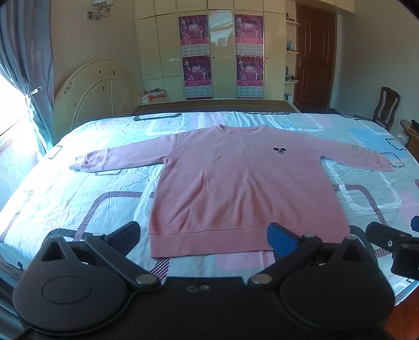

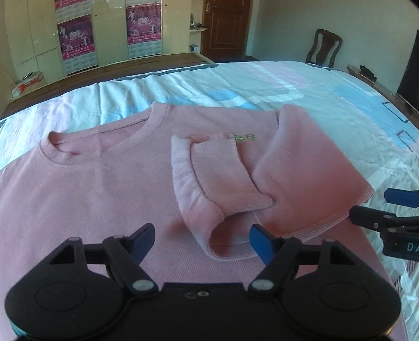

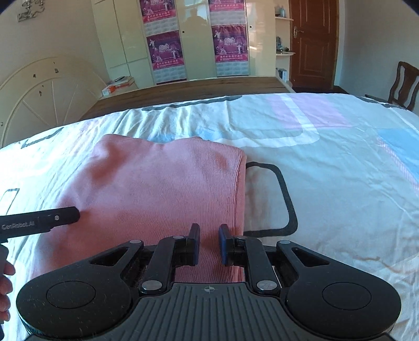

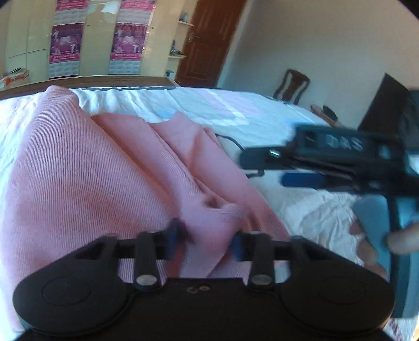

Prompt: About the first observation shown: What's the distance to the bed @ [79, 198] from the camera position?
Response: The distance between the lens and the bed @ [79, 198] is 50 cm.

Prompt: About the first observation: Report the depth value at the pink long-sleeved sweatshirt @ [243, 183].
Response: From the lens, the pink long-sleeved sweatshirt @ [243, 183] is about 52 cm away.

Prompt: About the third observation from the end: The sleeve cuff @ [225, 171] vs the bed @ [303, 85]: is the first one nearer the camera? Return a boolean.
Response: true

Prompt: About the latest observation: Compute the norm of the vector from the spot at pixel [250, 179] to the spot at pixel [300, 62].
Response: The 3D distance between the spot at pixel [250, 179] and the spot at pixel [300, 62] comes to 254 cm.

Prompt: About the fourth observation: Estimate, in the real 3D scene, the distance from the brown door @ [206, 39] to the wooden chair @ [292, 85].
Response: The actual distance between the brown door @ [206, 39] and the wooden chair @ [292, 85] is close to 159 cm.

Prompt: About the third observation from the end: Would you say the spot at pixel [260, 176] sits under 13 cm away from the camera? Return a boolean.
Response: false

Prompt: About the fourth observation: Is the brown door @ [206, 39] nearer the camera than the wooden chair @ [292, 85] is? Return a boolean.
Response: false

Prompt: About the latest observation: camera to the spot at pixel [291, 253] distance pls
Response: Along the camera's viewing axis, the spot at pixel [291, 253] is 8 cm out.

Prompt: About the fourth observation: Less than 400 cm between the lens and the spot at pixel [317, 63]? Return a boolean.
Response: true

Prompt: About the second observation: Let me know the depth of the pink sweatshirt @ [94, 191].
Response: The camera sees the pink sweatshirt @ [94, 191] at a depth of 18 cm.

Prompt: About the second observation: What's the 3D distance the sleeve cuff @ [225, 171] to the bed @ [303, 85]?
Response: The distance from the sleeve cuff @ [225, 171] to the bed @ [303, 85] is 39 cm.

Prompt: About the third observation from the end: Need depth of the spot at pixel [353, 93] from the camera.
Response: Judging by eye, the spot at pixel [353, 93] is 47 cm from the camera.

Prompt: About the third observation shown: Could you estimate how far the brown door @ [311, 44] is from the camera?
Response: Looking through the camera, the brown door @ [311, 44] is about 210 cm away.

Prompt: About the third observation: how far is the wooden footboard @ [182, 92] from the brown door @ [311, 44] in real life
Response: The Euclidean distance from the brown door @ [311, 44] to the wooden footboard @ [182, 92] measures 225 cm.

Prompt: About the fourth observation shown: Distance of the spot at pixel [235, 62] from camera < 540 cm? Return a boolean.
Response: true

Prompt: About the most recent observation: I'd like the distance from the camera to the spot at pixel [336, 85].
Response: From the lens, the spot at pixel [336, 85] is about 165 cm away.

